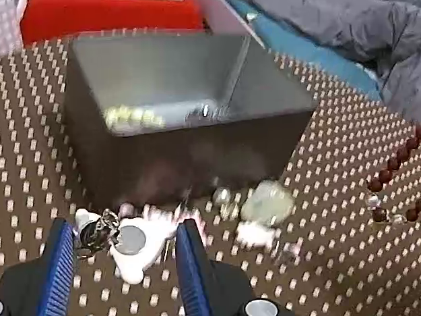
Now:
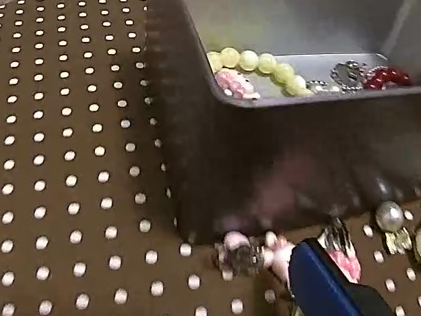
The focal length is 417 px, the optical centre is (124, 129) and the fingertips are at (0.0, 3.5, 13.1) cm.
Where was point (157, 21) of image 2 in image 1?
[73, 94]
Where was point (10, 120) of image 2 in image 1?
out of view
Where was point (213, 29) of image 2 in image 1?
[109, 94]
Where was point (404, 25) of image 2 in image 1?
[237, 81]
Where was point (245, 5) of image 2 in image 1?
[129, 78]
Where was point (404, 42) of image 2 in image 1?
[238, 91]
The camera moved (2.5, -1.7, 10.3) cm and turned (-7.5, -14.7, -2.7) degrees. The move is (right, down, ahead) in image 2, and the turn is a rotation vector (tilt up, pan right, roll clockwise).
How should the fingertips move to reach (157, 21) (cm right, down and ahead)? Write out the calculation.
Match in image 1: (73, 94)
Lens distortion: small
With the camera's turn undone = (73, 94) rotated by (7.5, 14.7, 2.7) degrees = (184, 38)
Parallax in x = 184 - 157 = 27 px
Pixels from centre = 184 - 124 = 60 px
Depth = (focal length × move right - pixels from centre × move ahead) / parallax = (417 × 2.5 - 60 × 10.3) / 27 = (1042.5 - 618) / 27 = 424.5 / 27 = 15.7 cm
Right of the camera = (x - centre x) × depth / focal length = (157 - 124) × 15.7 / 417 = 1.2 cm
Down from the camera = (y - centre y) × depth / focal length = (21 - 129) × 15.7 / 417 = -4.1 cm
From the fingertips = (right, down, depth) - fingertips = (1.2, -4.1, 15.7) - (0.0, 3.5, 13.1) = (1.2, -7.6, 2.6) cm
Between the fingers? no
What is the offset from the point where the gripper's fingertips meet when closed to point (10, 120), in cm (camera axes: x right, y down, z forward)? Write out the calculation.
Match in image 1: out of view, so can't triangulate
Depth ≈ 17.2 cm
Right of the camera = (x - centre x) × depth / focal length = (10 - 124) × 17.2 / 417 = -4.7 cm
Down from the camera = (y - centre y) × depth / focal length = (120 - 129) × 17.2 / 417 = -0.4 cm
From the fingertips = (right, down, depth) - fingertips = (-4.7, -0.4, 17.2) - (0.0, 3.5, 13.1) = (-4.7, -3.9, 4.1) cm
Between the fingers? no
